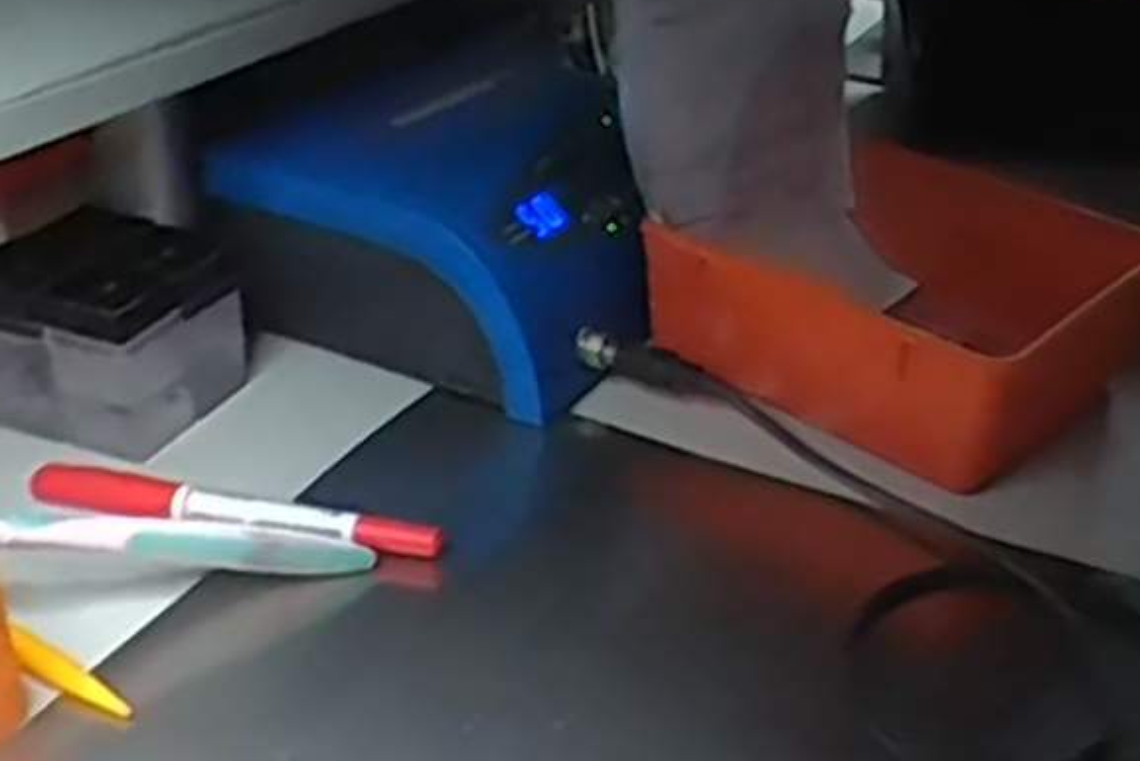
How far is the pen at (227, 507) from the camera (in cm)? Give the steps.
Edge pixels: (30, 478), (443, 539)
Actual size parallel to the image plane ~ 13.8 cm
Size in pixels = sqrt((443 - 30)**2 + (539 - 478)**2) = 417 px
Focal length ~ 1370 px
Depth = focal length * actual size / size in pixels = 1370 * 13.8 / 417 = 45.3 cm
